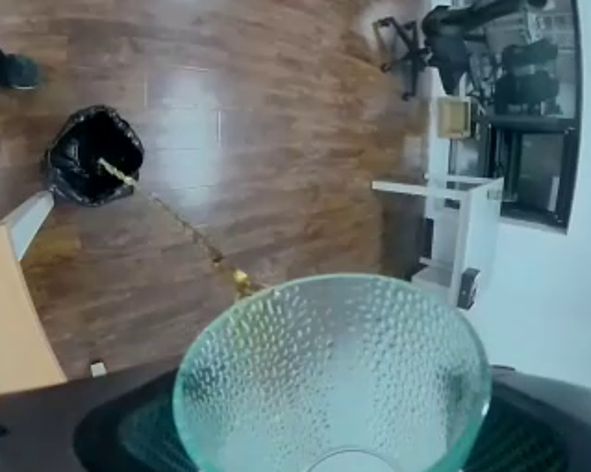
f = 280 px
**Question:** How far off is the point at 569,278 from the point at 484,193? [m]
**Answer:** roughly 1.205 m

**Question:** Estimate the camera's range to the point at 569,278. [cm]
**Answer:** Roughly 162.6 cm.

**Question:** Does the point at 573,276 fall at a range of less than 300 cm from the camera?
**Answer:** yes

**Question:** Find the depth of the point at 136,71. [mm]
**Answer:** Estimated at 893 mm.

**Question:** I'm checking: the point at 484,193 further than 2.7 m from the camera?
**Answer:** no

